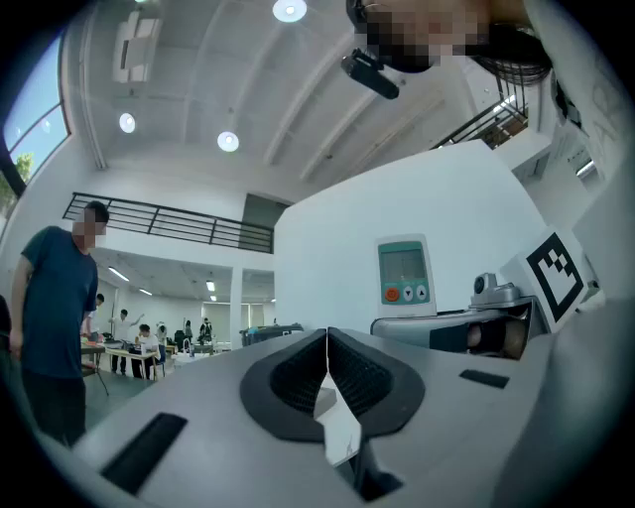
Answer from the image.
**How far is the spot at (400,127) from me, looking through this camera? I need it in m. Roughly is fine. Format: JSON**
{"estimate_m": 3.86}

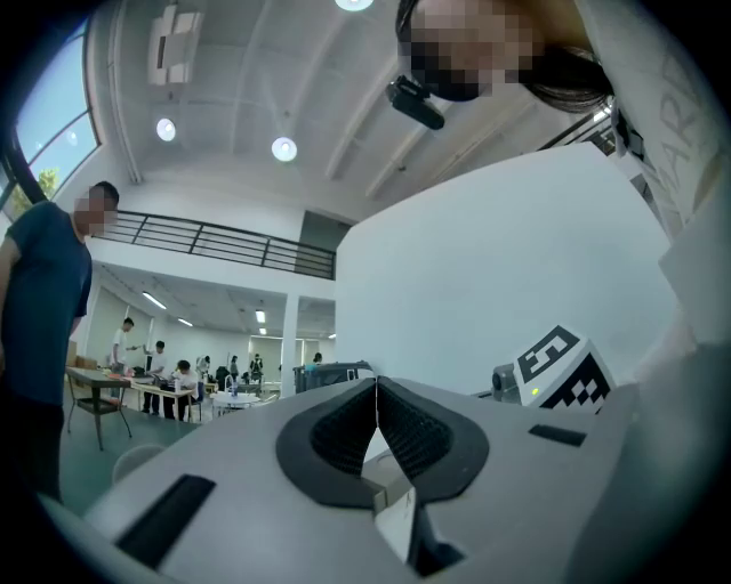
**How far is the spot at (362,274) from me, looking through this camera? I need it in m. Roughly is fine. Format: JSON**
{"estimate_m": 2.74}

